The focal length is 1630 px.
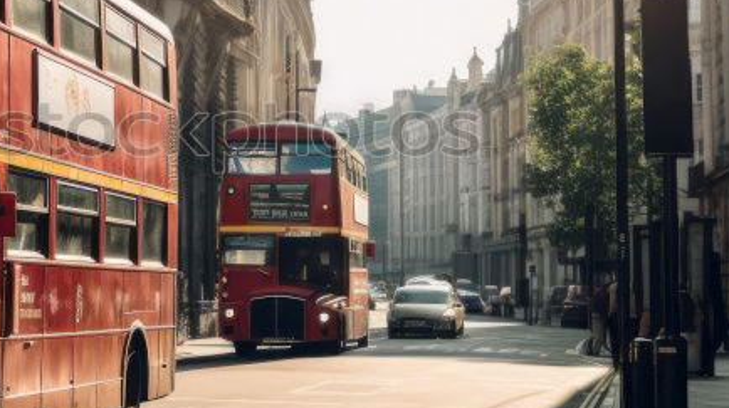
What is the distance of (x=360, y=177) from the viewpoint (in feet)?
130

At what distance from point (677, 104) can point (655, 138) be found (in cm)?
26

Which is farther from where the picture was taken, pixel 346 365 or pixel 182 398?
pixel 346 365

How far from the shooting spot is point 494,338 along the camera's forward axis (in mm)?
48380

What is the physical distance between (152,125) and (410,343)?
25.7 meters

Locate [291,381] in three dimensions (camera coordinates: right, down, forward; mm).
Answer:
(-1128, 2732, 25166)

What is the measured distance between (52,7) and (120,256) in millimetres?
3412

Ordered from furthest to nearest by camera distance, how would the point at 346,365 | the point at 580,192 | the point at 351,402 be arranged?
the point at 580,192
the point at 346,365
the point at 351,402

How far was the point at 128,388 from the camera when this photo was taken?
703 inches

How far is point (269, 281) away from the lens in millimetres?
34072

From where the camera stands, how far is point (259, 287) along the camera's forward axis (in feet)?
112

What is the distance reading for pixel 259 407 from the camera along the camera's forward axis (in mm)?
19982

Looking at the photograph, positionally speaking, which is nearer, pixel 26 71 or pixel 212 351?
pixel 26 71

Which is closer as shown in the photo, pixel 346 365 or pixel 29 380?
pixel 29 380

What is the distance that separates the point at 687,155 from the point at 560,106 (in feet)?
185

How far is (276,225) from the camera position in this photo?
111 feet

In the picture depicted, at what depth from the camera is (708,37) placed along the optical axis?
62.2 metres

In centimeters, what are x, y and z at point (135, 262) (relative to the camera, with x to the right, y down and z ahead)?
(-253, 66, 1794)

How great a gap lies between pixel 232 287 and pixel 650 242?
15.5 m

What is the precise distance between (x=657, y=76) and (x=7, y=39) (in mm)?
5559

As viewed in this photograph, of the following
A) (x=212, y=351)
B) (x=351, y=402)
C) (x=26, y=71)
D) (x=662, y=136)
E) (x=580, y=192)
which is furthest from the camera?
(x=580, y=192)

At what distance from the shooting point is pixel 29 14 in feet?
46.7

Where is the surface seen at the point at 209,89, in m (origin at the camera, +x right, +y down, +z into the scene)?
(-4.68, -3.45, 48.99)
